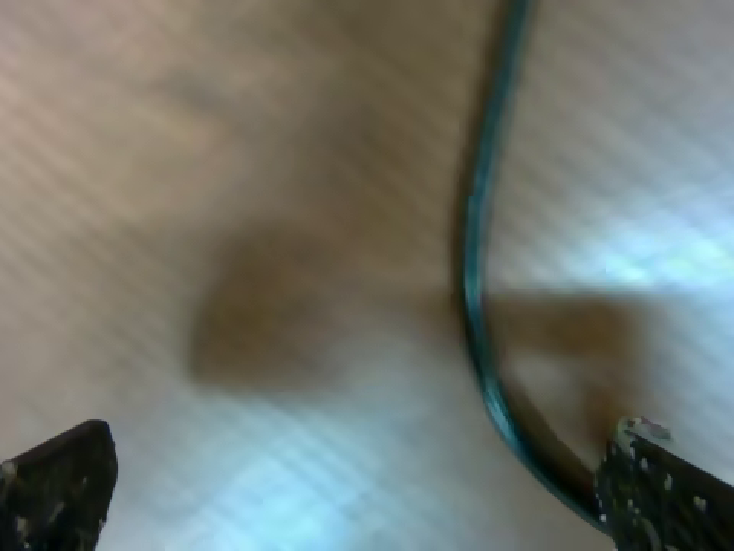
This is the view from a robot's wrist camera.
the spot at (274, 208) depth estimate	10.0 cm
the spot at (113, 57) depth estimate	10.2 cm
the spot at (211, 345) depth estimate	10.9 cm
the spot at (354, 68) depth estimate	9.2 cm
